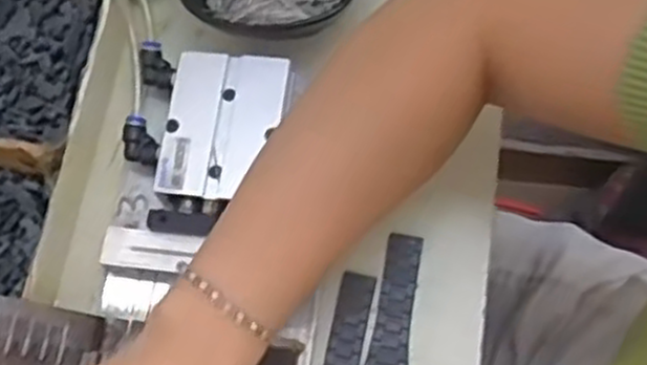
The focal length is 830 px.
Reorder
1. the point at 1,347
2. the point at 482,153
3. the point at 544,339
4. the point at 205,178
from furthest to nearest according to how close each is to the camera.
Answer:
the point at 544,339 → the point at 482,153 → the point at 205,178 → the point at 1,347

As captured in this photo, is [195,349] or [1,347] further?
[1,347]

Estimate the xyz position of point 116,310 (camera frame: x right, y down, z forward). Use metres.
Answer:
(-0.114, 0.071, 0.454)

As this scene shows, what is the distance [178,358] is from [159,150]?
0.432 feet

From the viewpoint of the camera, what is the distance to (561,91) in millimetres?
351

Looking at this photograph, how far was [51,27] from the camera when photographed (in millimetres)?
463

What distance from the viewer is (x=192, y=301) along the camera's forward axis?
34.5 centimetres

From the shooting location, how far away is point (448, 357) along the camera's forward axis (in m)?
0.426

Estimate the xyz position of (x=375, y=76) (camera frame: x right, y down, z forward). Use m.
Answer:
(0.023, -0.046, 0.365)

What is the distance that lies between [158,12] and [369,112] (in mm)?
186

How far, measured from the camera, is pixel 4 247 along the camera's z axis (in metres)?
0.433

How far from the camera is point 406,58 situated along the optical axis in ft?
1.178

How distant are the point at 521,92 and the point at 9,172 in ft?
0.858

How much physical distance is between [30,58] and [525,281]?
36.9 centimetres

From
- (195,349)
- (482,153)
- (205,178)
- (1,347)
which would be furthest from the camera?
(482,153)

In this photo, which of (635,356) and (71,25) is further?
(71,25)

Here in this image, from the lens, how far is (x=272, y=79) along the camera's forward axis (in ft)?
1.451

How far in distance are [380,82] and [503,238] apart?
12.30 inches

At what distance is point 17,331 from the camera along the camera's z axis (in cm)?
39.6

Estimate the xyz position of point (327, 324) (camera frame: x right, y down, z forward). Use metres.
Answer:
(0.002, 0.074, 0.430)

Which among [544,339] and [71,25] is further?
[544,339]

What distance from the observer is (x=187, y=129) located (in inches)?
17.26

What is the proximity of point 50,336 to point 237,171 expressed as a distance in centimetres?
12.4
